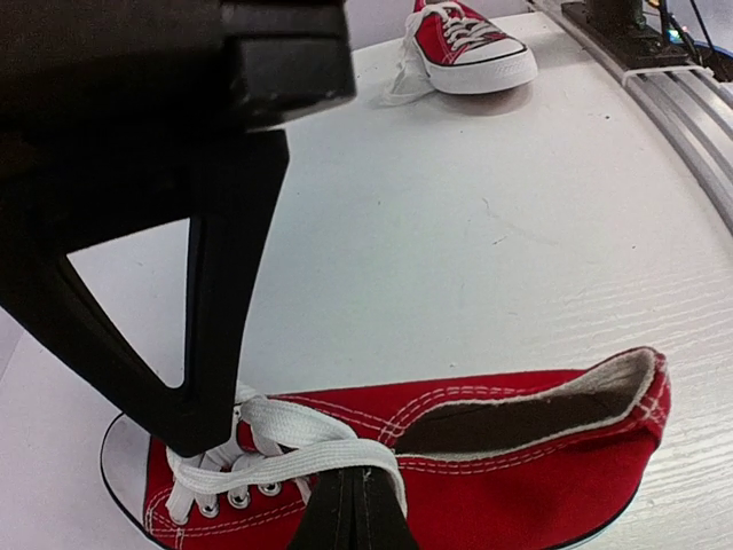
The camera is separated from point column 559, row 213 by 207mm.
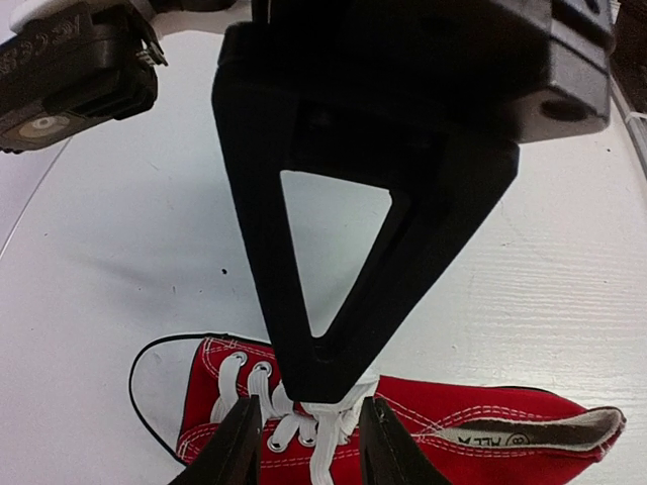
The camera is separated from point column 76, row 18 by 52mm.
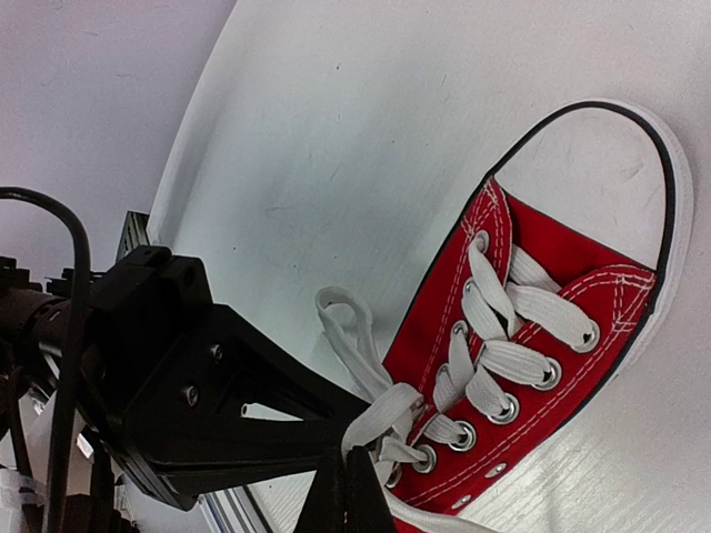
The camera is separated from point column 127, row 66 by 432mm.
